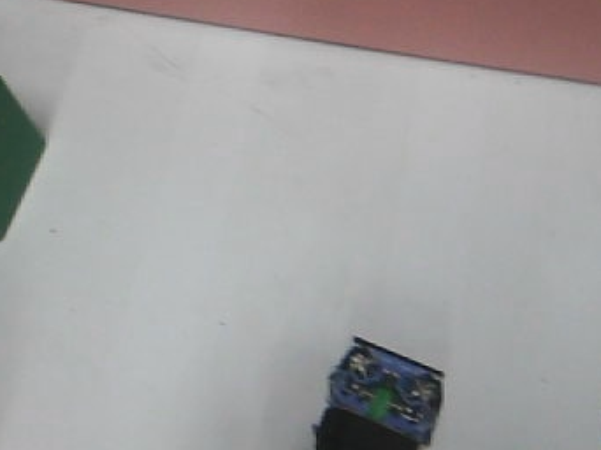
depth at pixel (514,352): 31.1 cm
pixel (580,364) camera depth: 30.7 cm
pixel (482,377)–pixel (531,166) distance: 8.6 cm
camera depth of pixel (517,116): 34.7 cm
